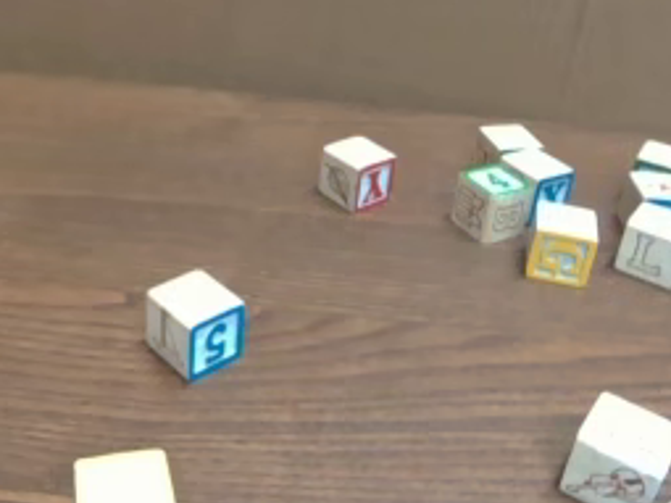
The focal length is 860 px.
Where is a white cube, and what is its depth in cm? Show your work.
Location: (661, 233)
Edges: (646, 279), (669, 209)
Size in the image = sqrt((669 - 646)^2 + (279 - 209)^2) = 74 px
Physical size ≈ 3.8 cm
Depth = focal length * physical size / size in the image = 860 * 3.8 / 74 = 44.2 cm
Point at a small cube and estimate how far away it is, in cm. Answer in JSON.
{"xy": [624, 449], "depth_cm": 29.8}
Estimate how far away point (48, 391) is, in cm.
34.8
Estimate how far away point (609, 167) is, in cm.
56.1
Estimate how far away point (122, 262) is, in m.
0.433
